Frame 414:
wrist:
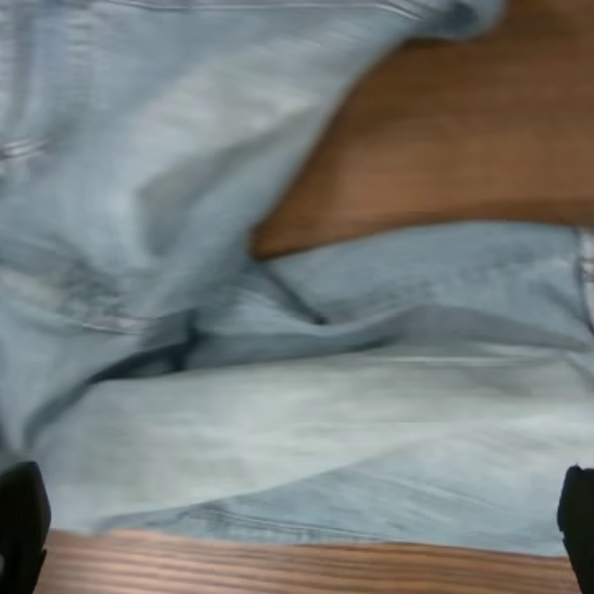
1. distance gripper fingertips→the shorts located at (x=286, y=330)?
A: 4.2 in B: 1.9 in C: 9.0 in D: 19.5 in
C: 9.0 in
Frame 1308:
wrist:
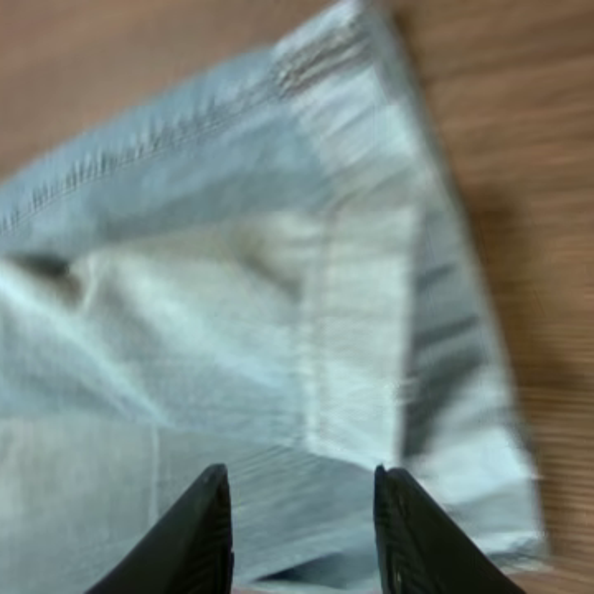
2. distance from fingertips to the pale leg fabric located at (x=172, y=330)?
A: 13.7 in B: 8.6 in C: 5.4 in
C: 5.4 in
